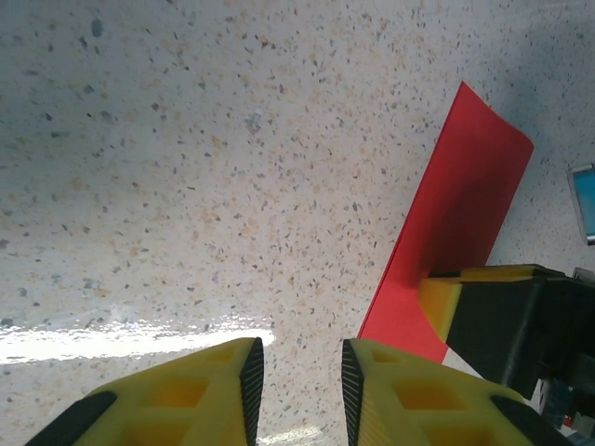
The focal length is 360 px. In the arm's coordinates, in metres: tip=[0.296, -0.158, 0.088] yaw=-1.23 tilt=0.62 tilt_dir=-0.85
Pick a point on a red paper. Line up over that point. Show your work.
Red paper: at (480, 157)
Where the gripper would land: (202, 262)
Offset right in the picture ≈ 0.194 m
Offset up in the picture ≈ 0.037 m
Picture right, in the arm's axes = (cos(yaw), sin(yaw)) = (cos(-1.23), sin(-1.23)) = (0.334, -0.942)
Picture up, in the arm's axes = (-sin(yaw), cos(yaw)) = (0.942, 0.334)
Move = offset right · picture right + offset up · picture up = 0.194 · (0.334, -0.942) + 0.037 · (0.942, 0.334) = (0.100, -0.170) m
Target = tip + move = (0.296, -0.158) + (0.100, -0.170) = (0.396, -0.328) m
Distance to move = √(0.100² + (-0.170)²) = 0.197 m
Lined up already (within 0.02 m)? 0.197 ≥ 0.02, so no
